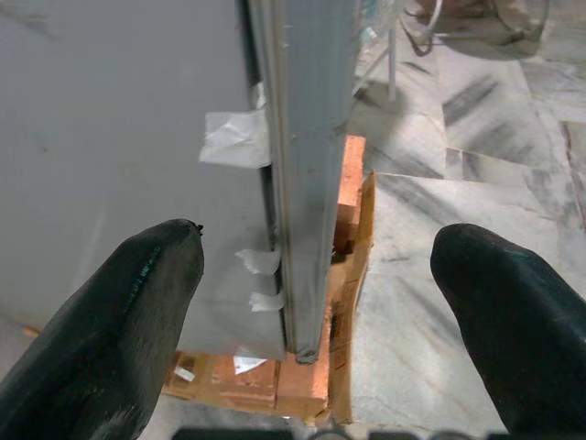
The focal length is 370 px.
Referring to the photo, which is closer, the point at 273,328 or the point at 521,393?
the point at 521,393

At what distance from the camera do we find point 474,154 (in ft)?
3.597

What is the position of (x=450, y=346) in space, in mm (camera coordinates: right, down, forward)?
(323, 267, 776)

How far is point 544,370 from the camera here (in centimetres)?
6.2

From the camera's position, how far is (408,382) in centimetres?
73.5

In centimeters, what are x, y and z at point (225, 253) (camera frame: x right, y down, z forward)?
(-5.1, 2.5, 27.0)

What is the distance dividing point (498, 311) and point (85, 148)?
0.640ft

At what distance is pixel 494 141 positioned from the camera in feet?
3.704

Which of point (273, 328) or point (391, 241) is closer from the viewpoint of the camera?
point (273, 328)

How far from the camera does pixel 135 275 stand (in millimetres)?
68

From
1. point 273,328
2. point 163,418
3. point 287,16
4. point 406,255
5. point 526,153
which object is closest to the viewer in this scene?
point 287,16

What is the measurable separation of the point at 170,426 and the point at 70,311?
2.478ft

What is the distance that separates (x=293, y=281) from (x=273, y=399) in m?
0.391

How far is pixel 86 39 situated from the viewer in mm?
134

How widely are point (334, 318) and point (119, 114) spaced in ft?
2.182

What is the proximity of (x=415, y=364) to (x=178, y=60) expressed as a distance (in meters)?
0.766

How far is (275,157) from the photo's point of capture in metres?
0.179

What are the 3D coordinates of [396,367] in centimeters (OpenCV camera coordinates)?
(20.1, 29.9, 75.2)

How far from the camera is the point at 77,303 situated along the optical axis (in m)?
0.062

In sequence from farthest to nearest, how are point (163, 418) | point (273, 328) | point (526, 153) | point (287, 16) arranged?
point (526, 153) → point (163, 418) → point (273, 328) → point (287, 16)

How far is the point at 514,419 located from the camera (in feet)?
0.224

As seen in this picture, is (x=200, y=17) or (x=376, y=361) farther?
(x=376, y=361)

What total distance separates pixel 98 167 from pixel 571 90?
1575mm
